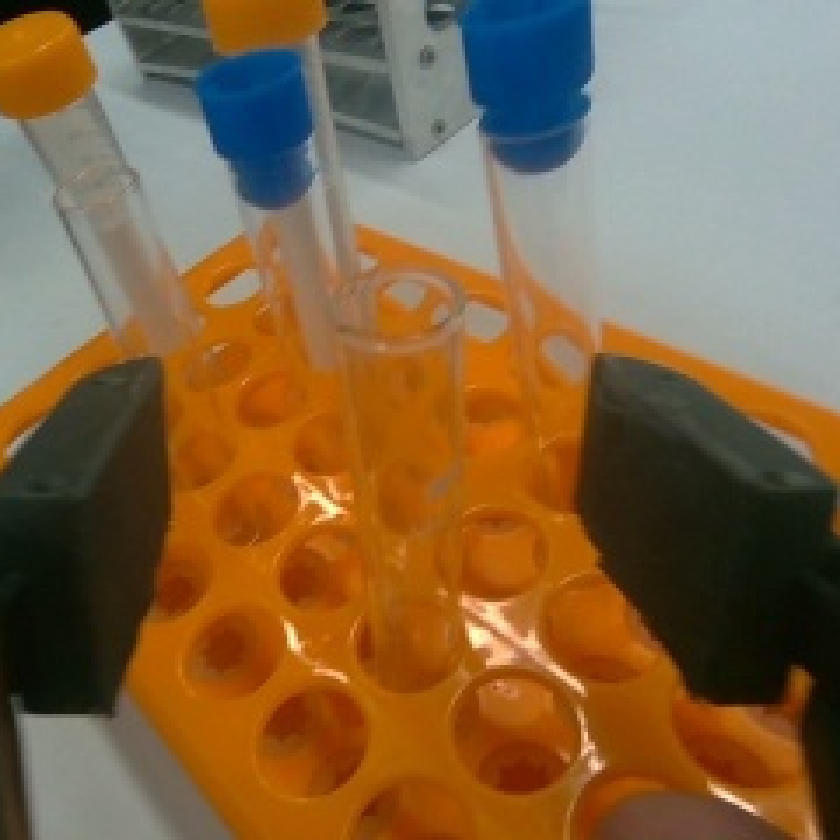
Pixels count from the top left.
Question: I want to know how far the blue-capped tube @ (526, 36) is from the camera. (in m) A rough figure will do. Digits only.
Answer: 0.09

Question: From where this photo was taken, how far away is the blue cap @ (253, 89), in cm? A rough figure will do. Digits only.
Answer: 11

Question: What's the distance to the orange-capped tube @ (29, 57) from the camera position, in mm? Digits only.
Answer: 137

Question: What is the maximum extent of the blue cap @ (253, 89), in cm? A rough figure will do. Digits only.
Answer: 2

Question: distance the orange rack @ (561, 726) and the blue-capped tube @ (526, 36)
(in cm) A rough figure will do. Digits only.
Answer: 10

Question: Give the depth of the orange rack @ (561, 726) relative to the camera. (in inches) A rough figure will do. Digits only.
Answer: 5

